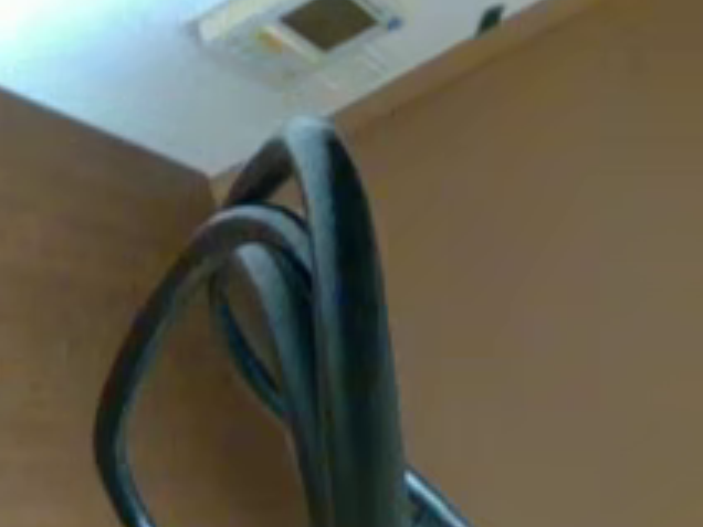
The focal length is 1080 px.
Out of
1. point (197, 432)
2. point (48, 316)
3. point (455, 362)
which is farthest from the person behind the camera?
point (455, 362)

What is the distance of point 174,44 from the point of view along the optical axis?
0.836 meters

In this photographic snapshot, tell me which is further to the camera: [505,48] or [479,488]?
[505,48]

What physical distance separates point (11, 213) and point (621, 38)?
51.0cm

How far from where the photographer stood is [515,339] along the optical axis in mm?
910

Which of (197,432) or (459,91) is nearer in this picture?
(197,432)

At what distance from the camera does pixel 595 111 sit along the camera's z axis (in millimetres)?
915

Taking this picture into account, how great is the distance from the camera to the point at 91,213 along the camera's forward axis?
2.815 feet

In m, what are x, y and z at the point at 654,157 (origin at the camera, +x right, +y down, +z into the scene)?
(0.248, -0.085, 0.884)

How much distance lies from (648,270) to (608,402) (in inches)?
4.41

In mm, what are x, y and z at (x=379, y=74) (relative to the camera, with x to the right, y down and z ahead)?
(26, -165, 973)

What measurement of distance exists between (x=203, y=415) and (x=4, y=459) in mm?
239

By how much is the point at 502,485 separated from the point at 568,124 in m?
0.311

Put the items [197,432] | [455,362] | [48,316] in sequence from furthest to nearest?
1. [455,362]
2. [197,432]
3. [48,316]

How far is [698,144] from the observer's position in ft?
2.846

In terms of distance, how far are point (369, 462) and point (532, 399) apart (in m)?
0.833

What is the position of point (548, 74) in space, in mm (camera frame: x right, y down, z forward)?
(170, -161, 941)

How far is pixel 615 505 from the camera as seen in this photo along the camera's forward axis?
844 mm

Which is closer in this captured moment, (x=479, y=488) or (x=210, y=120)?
(x=479, y=488)

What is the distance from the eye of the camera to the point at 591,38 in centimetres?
92.9

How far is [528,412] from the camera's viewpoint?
0.893 m

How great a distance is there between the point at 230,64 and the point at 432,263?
9.62 inches

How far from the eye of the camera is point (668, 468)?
830 millimetres
